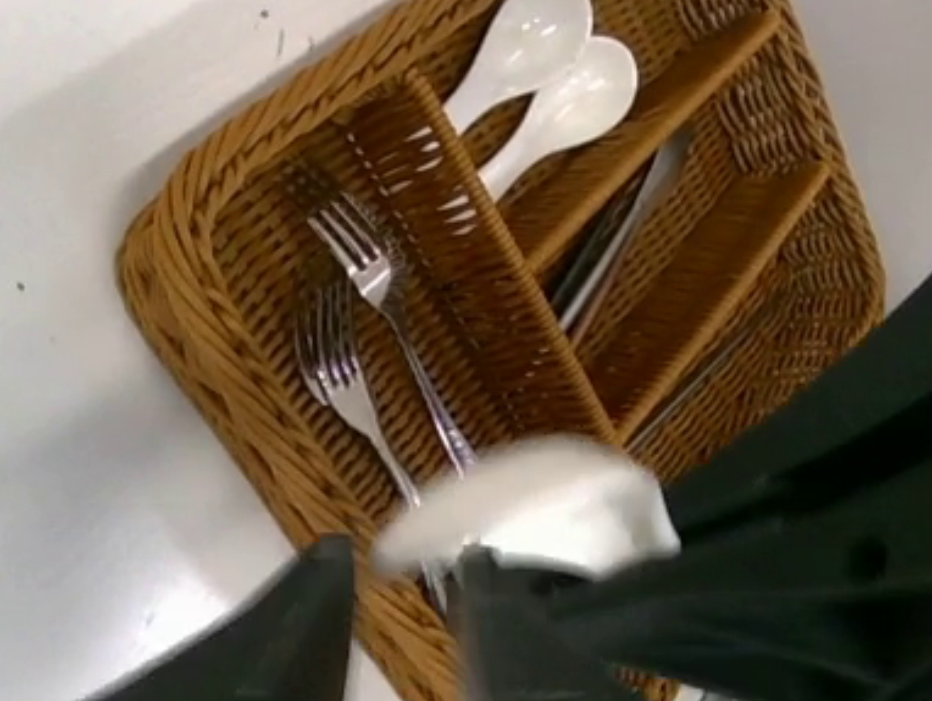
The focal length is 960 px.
the tray near [181, 262] sideways correction:
0.066 m to the left
the tray near [181, 262] approach depth from the gripper tips:
0.127 m
